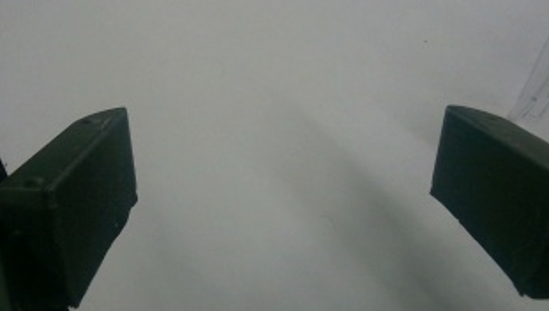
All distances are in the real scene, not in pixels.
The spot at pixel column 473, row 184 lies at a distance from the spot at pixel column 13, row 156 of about 22.3 centimeters.
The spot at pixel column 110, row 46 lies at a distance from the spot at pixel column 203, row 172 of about 11.2 centimeters.
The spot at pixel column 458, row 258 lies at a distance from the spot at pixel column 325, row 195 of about 4.9 centimeters.
